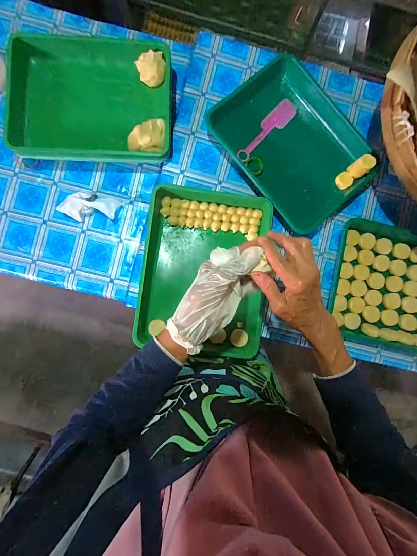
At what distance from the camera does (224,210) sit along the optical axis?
58.5 cm

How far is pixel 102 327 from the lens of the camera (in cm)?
138.1

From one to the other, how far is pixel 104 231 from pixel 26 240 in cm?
18.8

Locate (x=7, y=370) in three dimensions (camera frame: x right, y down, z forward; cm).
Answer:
(-96.3, 44.5, 119.5)

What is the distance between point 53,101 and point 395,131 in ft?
2.557

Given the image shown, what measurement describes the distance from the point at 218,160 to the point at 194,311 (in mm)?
432

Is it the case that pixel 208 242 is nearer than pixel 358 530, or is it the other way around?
pixel 358 530

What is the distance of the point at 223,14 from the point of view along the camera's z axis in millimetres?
1118

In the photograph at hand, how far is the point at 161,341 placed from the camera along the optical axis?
0.343 m

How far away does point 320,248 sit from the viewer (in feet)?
2.017

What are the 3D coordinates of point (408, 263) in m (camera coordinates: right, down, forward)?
(0.486, -0.034, 0.606)

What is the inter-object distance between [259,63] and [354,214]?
1.473 ft

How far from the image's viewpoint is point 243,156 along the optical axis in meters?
0.608

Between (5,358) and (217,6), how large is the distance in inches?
74.71

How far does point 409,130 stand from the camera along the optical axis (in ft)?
1.482

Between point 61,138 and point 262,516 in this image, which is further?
point 61,138

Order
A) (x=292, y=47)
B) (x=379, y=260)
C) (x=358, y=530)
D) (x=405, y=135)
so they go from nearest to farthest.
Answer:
(x=358, y=530)
(x=405, y=135)
(x=379, y=260)
(x=292, y=47)

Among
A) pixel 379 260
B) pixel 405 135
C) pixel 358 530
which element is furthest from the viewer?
pixel 379 260

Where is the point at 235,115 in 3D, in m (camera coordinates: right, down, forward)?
(0.067, -0.404, 0.618)

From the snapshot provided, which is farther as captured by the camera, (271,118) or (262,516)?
(271,118)

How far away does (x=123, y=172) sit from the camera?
0.632 metres

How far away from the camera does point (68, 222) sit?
0.615 meters

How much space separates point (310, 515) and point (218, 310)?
223 mm
